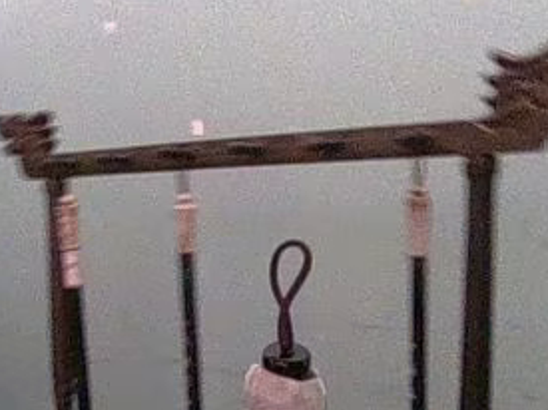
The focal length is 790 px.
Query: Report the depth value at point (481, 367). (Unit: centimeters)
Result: 31.1cm
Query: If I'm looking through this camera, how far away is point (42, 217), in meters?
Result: 0.687m
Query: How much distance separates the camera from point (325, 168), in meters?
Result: 0.528m
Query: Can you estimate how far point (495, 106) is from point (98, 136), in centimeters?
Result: 40.4cm
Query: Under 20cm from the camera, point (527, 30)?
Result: No
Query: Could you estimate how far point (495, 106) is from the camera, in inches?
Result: 12.0in
